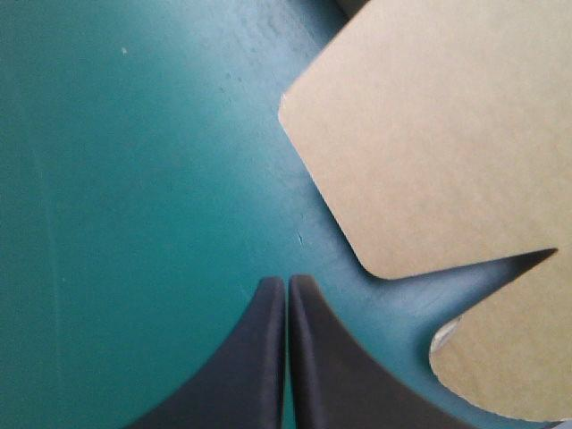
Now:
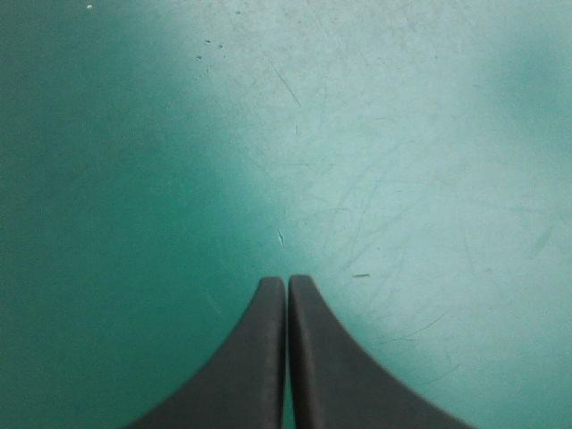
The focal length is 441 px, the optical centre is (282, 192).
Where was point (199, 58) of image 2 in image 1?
[222, 90]
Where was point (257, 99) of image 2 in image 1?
[274, 123]
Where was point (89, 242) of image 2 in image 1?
[140, 250]
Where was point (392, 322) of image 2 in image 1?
[397, 303]
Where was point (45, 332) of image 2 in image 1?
[108, 327]
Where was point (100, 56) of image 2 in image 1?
[138, 93]
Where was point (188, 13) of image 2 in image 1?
[210, 52]
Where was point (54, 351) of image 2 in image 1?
[117, 342]
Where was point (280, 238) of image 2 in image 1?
[299, 238]
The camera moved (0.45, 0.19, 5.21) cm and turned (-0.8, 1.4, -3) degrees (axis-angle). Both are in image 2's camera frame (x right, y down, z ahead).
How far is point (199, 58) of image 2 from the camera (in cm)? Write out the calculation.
Same point in image 1: (222, 90)
Lens distortion: small
Corrected for the turn = (222, 90) rotated by (0.8, -1.4, 3) degrees = (216, 80)
Parallax in y = 80 - 58 = 22 px
Pixels from centre = 80 - 192 = -112 px
Depth = (focal length × move down - pixels from centre × move ahead) / parallax = (441 × 0.19 - (-112) × 5.21) / 22 = (83.79 - (-583.52)) / 22 = 667.31 / 22 = 30.3 cm
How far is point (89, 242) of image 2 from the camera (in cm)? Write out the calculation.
Same point in image 1: (140, 250)
Lens distortion: small
Corrected for the turn = (140, 250) rotated by (0.8, -1.4, 3) degrees = (126, 236)
Parallax in x = 126 - 89 = 37 px
Pixels from centre = 126 - 282 = -156 px
Depth = (focal length × move right - pixels from centre × move ahead) / parallax = (441 × 0.45 - (-156) × 5.21) / 37 = (198.45 - (-812.76)) / 37 = 1011.21 / 37 = 27.3 cm
